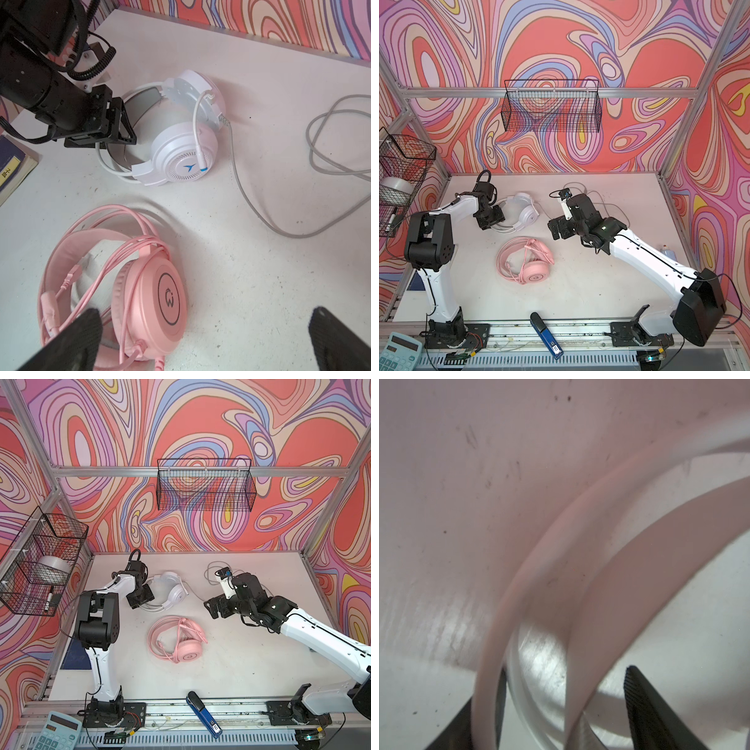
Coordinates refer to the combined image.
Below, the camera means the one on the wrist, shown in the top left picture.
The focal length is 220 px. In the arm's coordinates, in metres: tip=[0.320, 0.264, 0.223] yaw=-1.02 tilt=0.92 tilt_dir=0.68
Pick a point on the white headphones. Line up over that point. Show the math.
White headphones: pixel (186, 145)
Spot straight below the gripper: (231, 308)
Offset right in the image ≈ -0.042 m
Offset up in the image ≈ 0.177 m
Image right, in the arm's axes = (cos(yaw), sin(yaw)) = (cos(-1.02), sin(-1.02)) = (0.523, -0.852)
Image up, in the arm's axes = (-sin(yaw), cos(yaw)) = (0.852, 0.523)
Move = offset right * image right + offset up * image up = -0.042 * (0.523, -0.852) + 0.177 * (0.852, 0.523) = (0.129, 0.128) m
New position = tip + move = (0.320, 0.264) + (0.129, 0.128) = (0.449, 0.392) m
Distance to move = sqrt(0.129^2 + 0.128^2) = 0.182 m
Already lined up (within 0.02 m)? 0.182 >= 0.02, so no
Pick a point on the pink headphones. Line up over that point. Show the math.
Pink headphones: pixel (155, 297)
Spot straight below the gripper: (231, 308)
Offset right in the image ≈ -0.070 m
Offset up in the image ≈ 0.012 m
Image right, in the arm's axes = (cos(yaw), sin(yaw)) = (cos(-1.02), sin(-1.02)) = (0.523, -0.852)
Image up, in the arm's axes = (-sin(yaw), cos(yaw)) = (0.852, 0.523)
Move = offset right * image right + offset up * image up = -0.070 * (0.523, -0.852) + 0.012 * (0.852, 0.523) = (-0.026, 0.066) m
New position = tip + move = (0.320, 0.264) + (-0.026, 0.066) = (0.294, 0.330) m
Distance to move = sqrt((-0.026)^2 + 0.066^2) = 0.071 m
Already lined up (within 0.02 m)? 0.071 >= 0.02, so no
